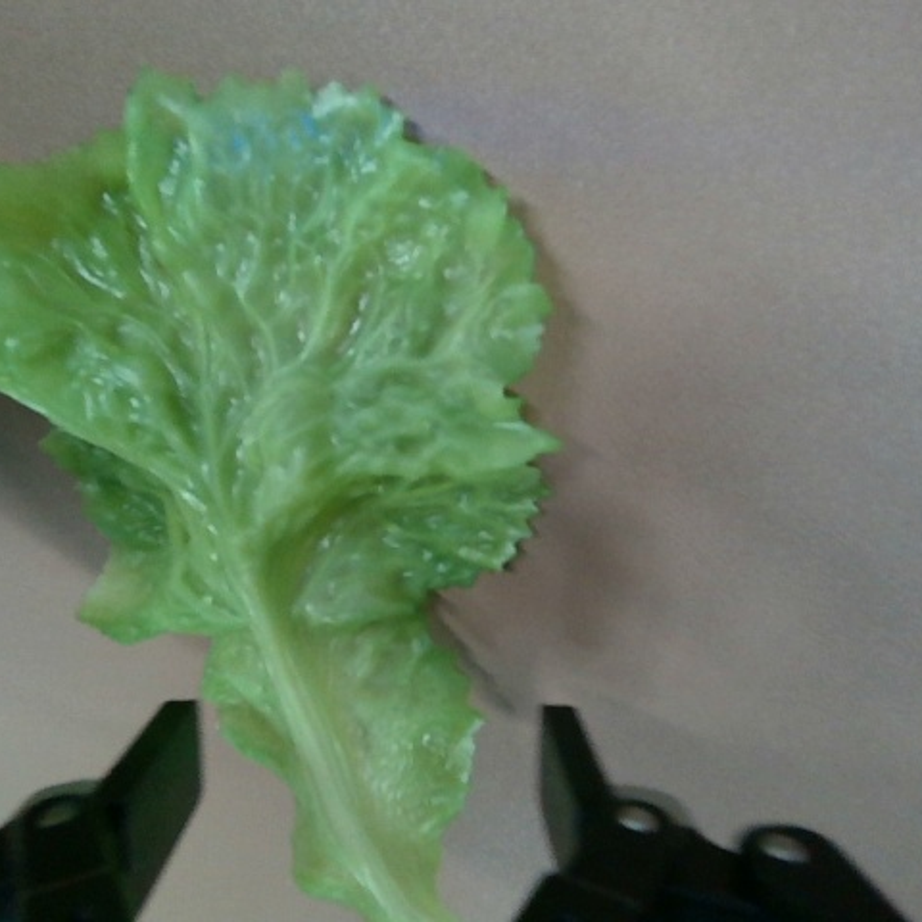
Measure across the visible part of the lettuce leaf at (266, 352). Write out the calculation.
Actual span ~ 13.9 cm
Opposite edges: (130, 93), (474, 746)
Apparent span = sqrt((474 - 130)**2 + (746 - 93)**2) = 738 px
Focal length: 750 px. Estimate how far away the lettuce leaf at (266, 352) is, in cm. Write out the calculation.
Distance = focal length * actual span / apparent span = 750 * 13.9 / 738 = 14.1 cm
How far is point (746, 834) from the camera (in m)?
0.106
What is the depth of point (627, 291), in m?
0.123
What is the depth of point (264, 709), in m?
0.152
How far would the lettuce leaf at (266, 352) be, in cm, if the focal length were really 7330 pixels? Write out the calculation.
Distance = focal length * actual span / apparent span = 7330 * 13.9 / 738 = 138.1 cm
